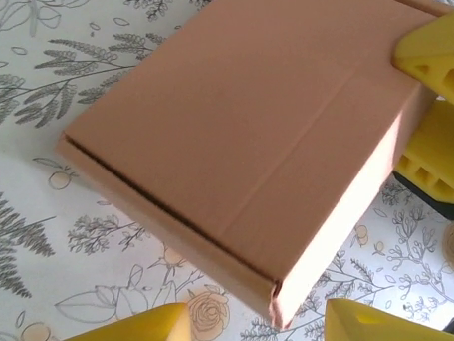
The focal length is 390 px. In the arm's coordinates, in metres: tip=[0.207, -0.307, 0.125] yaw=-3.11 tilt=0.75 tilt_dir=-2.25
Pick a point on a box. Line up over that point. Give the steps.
Box: pixel (251, 140)
Spot straight below the gripper: (140, 268)
Offset right in the image ≈ 0.021 m
Offset up in the image ≈ 0.052 m
Image right, in the arm's axes = (cos(yaw), sin(yaw)) = (cos(-3.11), sin(-3.11)) = (-1.000, -0.032)
Image up, in the arm's axes = (-sin(yaw), cos(yaw)) = (0.032, -1.000)
Move = offset right · image right + offset up · image up = 0.021 · (-1.000, -0.032) + 0.052 · (0.032, -1.000) = (-0.019, -0.053) m
Target = tip + move = (0.207, -0.307) + (-0.019, -0.053) = (0.188, -0.360) m
Distance to move = √((-0.019)² + (-0.053)²) = 0.056 m
Lined up already (within 0.02 m)? 0.056 ≥ 0.02, so no
